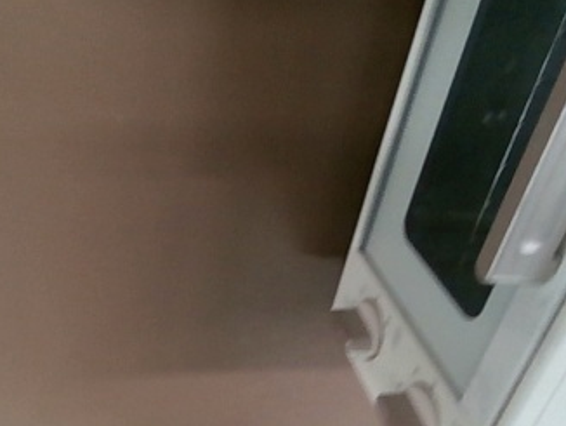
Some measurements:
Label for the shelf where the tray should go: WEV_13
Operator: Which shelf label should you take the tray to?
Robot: WEV_13
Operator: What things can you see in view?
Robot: A white toaster oven with a dark glass window and a handle, beside a plain brown surface.
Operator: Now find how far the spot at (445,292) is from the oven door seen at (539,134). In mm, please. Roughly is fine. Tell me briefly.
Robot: Roughly 117 millimetres in a straight line.
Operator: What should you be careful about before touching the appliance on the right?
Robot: Make sure it has cooled down, since its glass and metal parts can get hot.
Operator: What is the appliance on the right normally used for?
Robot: Toasting or heating food
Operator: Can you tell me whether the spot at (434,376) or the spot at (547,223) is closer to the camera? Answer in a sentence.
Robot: The spot at (547,223) is nearer the lens.
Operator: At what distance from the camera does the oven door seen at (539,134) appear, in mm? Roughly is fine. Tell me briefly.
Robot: About 248 millimetres.
